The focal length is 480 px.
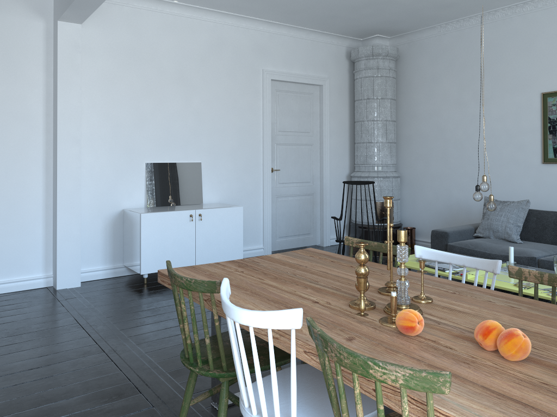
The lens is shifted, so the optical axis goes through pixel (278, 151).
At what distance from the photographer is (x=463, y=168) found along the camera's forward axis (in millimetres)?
6316

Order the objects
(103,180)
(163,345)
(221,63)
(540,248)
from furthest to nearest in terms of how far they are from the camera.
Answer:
(221,63)
(103,180)
(540,248)
(163,345)

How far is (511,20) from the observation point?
5804mm

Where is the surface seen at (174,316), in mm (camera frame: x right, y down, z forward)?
(-848, 1344, 3900)

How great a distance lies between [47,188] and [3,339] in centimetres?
176

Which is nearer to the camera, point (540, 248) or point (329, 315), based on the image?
point (329, 315)

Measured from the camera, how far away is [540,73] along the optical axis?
18.1ft

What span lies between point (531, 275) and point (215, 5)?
4666 mm

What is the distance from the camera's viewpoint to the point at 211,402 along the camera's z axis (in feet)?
8.21

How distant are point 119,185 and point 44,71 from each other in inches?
54.8

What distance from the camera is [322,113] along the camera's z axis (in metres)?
6.97

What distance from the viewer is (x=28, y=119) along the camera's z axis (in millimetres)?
4736

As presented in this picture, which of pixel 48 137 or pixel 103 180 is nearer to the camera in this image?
pixel 48 137

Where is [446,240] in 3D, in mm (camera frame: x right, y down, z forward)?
(1818, 963, 5189)

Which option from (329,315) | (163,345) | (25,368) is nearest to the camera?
(329,315)

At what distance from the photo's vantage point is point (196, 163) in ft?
19.0

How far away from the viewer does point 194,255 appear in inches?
203

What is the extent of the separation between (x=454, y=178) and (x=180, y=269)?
4.89 metres

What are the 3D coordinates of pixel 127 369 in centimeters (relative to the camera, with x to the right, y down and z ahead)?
(-92, 133, 291)

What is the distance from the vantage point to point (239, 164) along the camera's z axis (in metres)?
6.15

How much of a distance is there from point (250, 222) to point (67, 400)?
3.79 meters

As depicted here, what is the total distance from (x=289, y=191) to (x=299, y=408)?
200 inches

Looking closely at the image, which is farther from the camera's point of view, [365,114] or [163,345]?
[365,114]
